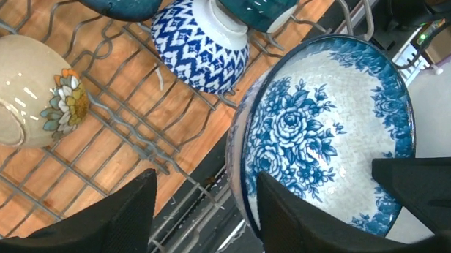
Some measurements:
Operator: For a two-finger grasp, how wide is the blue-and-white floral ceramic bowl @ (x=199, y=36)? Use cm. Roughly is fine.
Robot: 10 cm
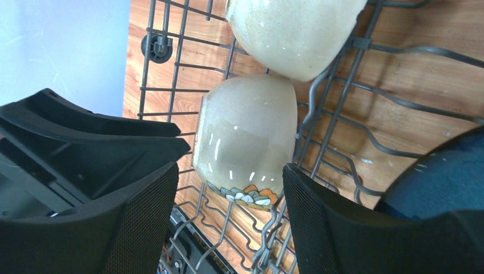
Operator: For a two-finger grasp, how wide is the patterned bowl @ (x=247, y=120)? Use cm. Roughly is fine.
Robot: 7 cm
